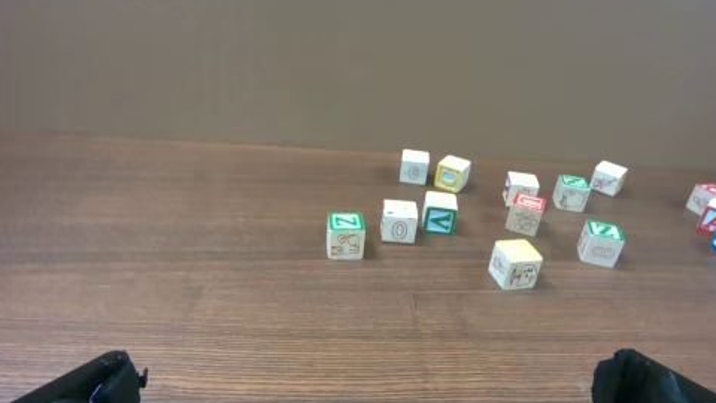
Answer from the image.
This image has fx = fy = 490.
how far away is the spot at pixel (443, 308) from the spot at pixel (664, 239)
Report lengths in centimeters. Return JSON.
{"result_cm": 28.0}
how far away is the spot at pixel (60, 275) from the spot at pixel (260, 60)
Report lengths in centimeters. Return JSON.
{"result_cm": 31.8}
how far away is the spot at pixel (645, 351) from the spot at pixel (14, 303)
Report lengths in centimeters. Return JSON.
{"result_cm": 45.3}
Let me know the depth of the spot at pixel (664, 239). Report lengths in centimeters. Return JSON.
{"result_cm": 48.7}
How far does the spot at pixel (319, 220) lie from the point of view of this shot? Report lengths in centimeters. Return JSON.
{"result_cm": 47.0}
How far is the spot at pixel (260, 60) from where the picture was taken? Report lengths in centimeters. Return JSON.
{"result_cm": 57.1}
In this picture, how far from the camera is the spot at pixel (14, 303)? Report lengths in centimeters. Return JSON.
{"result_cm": 34.2}
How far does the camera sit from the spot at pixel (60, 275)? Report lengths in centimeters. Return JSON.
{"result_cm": 37.3}
